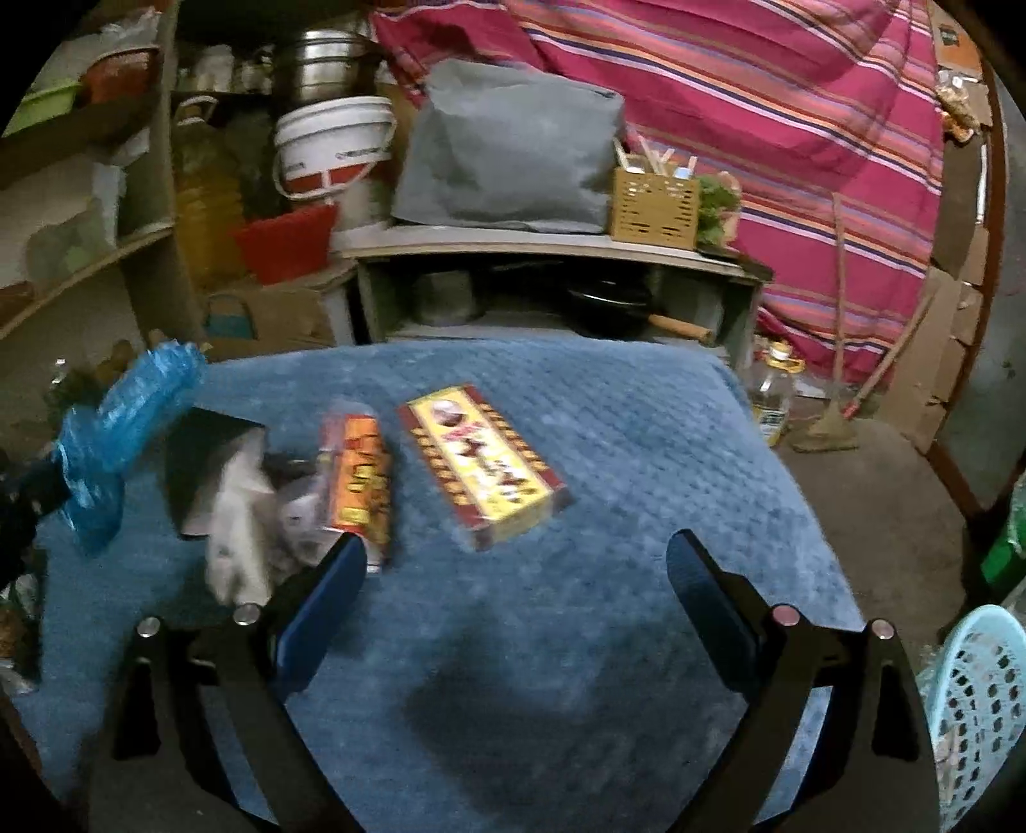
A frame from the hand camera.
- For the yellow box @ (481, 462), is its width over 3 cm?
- Yes
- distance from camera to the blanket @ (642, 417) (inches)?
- Close to 11.1 in.
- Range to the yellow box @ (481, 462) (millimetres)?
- The depth is 227 mm.
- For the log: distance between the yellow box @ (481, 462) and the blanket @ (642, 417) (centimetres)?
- 12.9 cm
